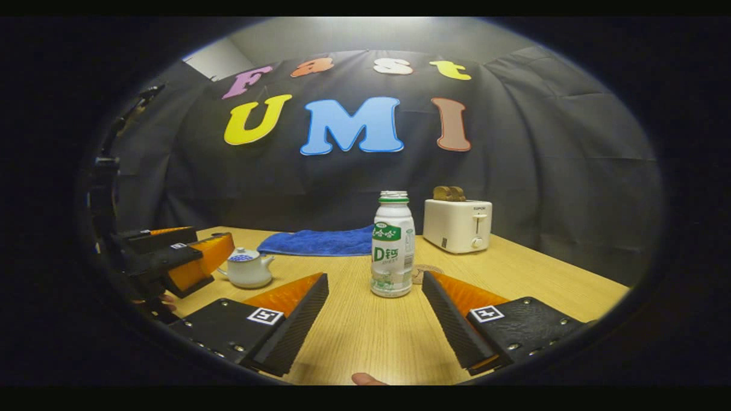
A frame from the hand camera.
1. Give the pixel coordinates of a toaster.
(457, 224)
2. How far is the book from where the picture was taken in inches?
This photo doesn't show any book.
